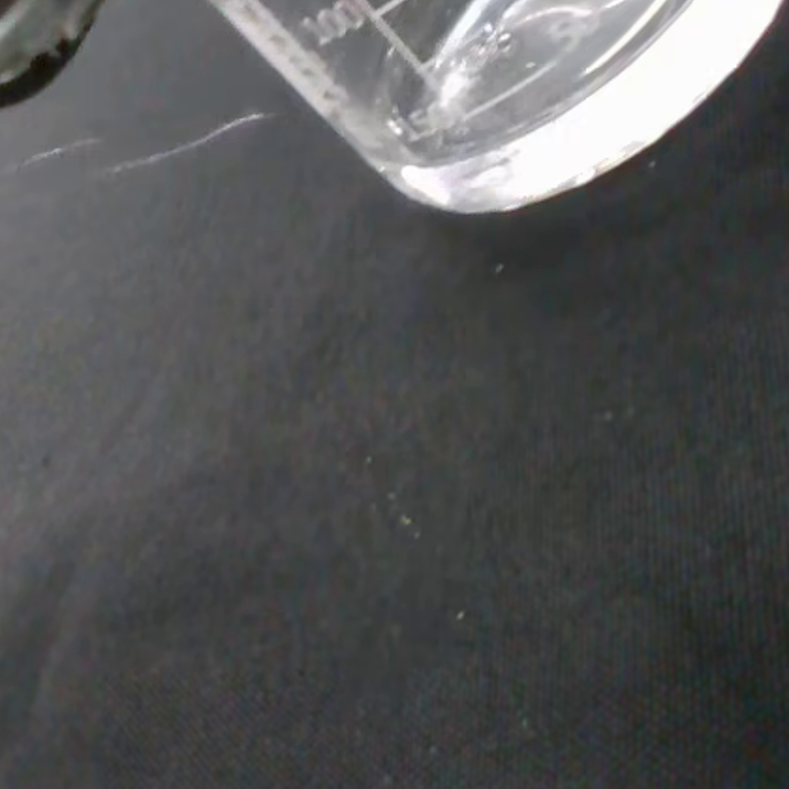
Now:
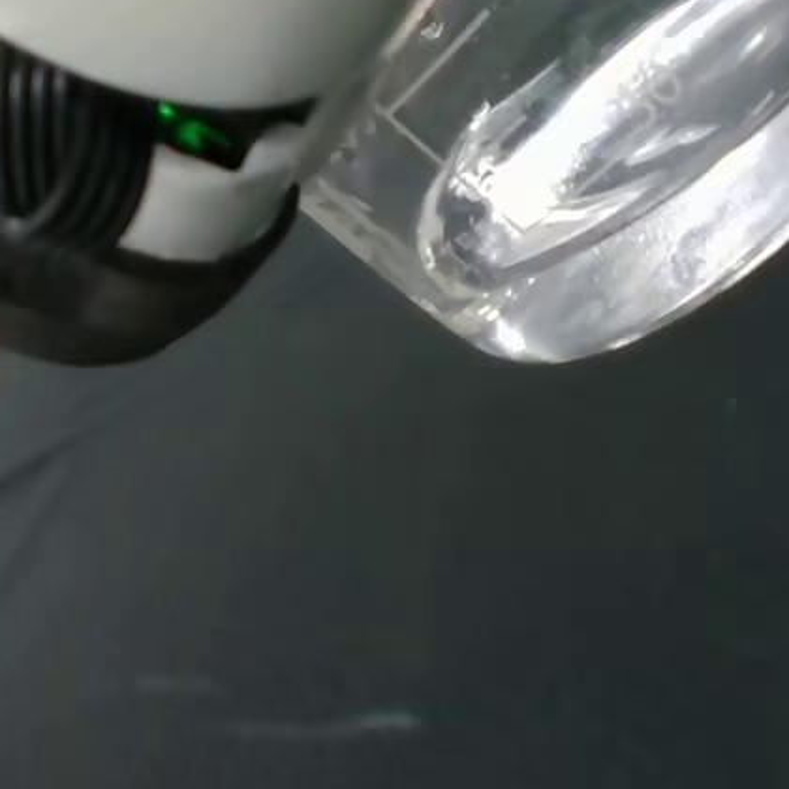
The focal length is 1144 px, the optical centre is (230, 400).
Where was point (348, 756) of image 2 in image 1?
[198, 167]
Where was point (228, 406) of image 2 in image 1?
out of view
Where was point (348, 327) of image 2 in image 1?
out of view
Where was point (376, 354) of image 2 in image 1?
out of view
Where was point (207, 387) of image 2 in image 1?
out of view
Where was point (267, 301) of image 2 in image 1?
out of view
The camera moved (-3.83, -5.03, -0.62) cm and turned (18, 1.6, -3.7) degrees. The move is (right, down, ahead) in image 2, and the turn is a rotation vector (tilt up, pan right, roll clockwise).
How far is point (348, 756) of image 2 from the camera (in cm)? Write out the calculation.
In image 1: (198, 167)
Lens distortion: small
Corrected for the turn = (198, 167) rotated by (-18, -1.6, 3.7) degrees = (170, 527)
Disparity in y = 527 − 756 = -229 px
Pixels from centre = 527 − 400 = 127 px
Depth = (focal length × move down − pixels from centre × move ahead) ÷ disparity = (1144 × (-5.03) − 127 × (-0.62)) ÷ (-229) = (-5754.32 − (-78.74)) ÷ (-229) = -5675.58 ÷ (-229) = 24.8 cm
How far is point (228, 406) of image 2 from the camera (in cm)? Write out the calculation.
In image 1: out of view, so can't triangulate
Estimated depth ≈ 45.7 cm
